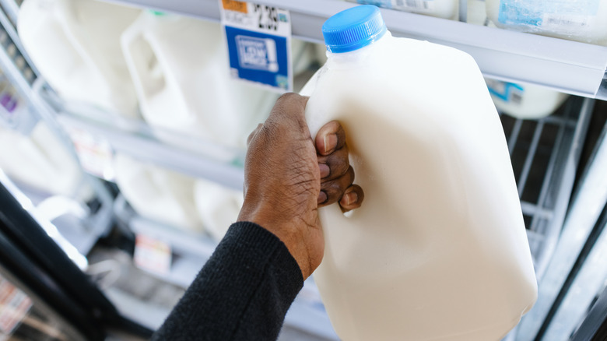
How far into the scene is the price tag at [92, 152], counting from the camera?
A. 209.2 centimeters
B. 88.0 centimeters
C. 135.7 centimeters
B. 88.0 centimeters

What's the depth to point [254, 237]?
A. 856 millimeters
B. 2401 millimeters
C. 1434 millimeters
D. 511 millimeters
D. 511 millimeters

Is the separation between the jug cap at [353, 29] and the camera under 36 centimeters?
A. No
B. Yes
A. No

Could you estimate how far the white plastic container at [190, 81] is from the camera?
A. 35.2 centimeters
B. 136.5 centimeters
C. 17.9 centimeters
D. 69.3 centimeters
D. 69.3 centimeters

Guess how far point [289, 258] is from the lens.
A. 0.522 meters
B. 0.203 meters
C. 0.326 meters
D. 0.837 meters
A. 0.522 meters

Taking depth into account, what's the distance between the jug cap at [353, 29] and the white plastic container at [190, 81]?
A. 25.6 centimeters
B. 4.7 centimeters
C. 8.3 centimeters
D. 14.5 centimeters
A. 25.6 centimeters

